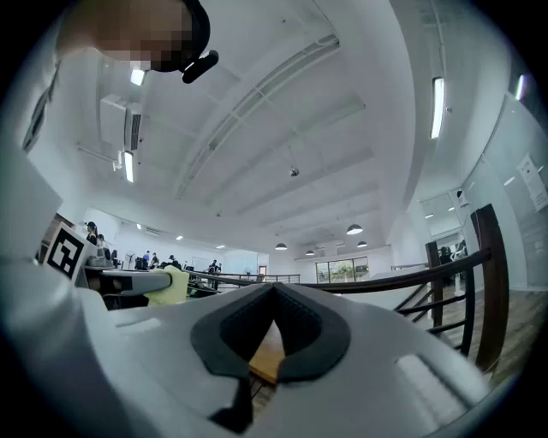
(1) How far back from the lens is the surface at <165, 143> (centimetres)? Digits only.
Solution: 220.7
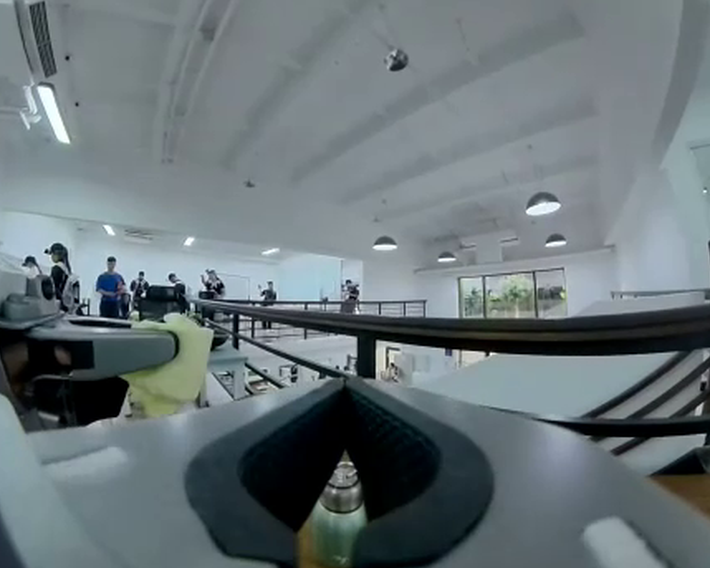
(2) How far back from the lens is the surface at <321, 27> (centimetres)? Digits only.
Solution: 177.2
